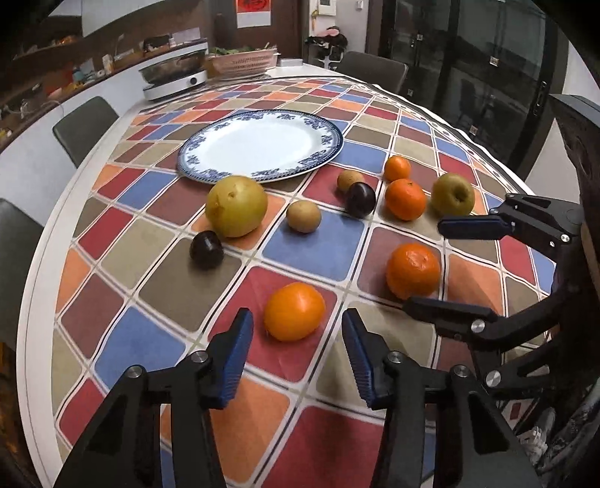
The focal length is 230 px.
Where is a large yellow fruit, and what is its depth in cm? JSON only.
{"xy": [236, 202], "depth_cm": 15.0}
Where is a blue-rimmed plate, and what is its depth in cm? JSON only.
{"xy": [265, 146], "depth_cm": 26.8}
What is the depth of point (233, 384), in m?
0.075
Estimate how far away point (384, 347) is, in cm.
8.2
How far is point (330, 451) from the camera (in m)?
0.093
